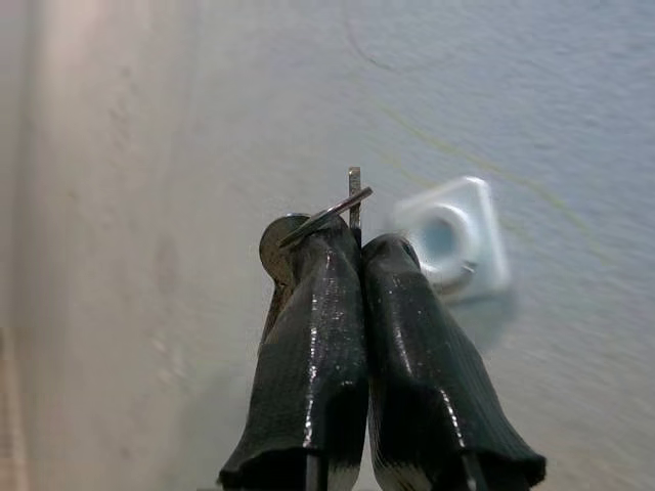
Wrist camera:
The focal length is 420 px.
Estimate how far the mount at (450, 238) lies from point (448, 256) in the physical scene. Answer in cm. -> about 0.6 cm
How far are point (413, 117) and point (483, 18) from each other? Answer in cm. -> about 4.1 cm
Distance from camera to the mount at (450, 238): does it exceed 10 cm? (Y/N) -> Y
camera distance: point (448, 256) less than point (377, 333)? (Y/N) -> N
